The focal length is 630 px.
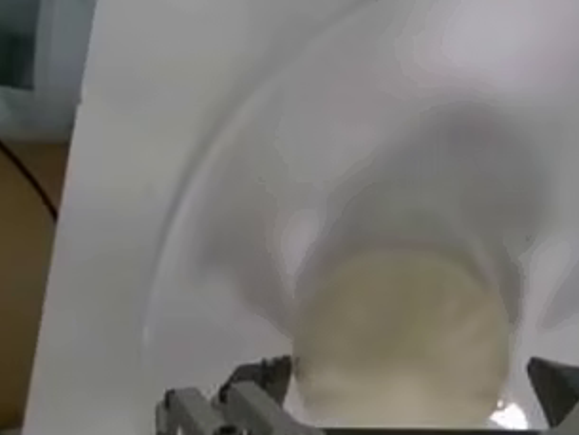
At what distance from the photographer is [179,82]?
26.8 cm

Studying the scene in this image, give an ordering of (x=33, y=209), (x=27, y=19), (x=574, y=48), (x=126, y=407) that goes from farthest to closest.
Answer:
(x=33, y=209)
(x=27, y=19)
(x=126, y=407)
(x=574, y=48)

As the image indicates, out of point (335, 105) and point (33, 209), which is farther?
point (33, 209)

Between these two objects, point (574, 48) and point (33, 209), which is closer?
point (574, 48)

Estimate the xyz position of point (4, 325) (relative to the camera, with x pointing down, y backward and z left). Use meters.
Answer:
(0.175, -1.085, 0.451)

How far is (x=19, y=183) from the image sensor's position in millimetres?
1087

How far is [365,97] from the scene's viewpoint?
0.239 metres

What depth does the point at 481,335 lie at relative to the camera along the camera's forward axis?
231 mm

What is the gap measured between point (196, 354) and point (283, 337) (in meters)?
0.033

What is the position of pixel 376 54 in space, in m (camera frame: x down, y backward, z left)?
(-0.061, -0.235, -0.033)

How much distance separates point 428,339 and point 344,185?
0.067 m

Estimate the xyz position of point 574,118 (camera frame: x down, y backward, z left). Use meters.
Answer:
(-0.039, -0.235, -0.112)

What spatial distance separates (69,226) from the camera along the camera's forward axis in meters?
0.271

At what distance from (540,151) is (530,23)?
0.049 m

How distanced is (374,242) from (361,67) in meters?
0.067

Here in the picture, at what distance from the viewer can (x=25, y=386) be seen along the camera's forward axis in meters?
1.073

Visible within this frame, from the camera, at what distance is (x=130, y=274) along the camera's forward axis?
26.6 centimetres

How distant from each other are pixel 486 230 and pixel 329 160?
2.68 inches

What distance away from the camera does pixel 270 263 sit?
0.245 metres

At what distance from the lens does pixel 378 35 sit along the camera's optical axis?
23.3 cm

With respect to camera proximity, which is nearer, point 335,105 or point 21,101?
point 335,105

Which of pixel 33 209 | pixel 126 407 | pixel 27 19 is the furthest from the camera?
pixel 33 209

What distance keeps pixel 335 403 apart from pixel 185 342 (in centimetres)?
6.0
